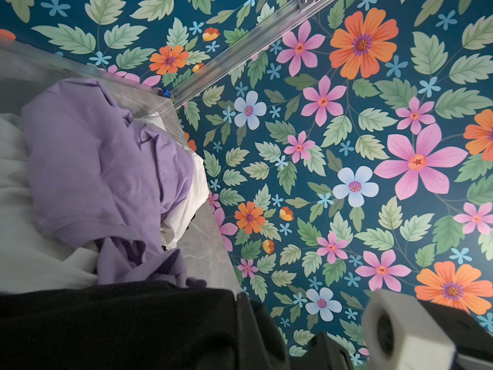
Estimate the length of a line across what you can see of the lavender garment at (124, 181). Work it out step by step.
Physical span ≈ 22.4 cm
Edge pixels: (28, 179), (190, 184)
Span in the image = √((190 − 28)² + (184 − 179)²) = 162 px
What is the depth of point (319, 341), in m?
0.16
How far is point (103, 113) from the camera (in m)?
0.27
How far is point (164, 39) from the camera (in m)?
0.39
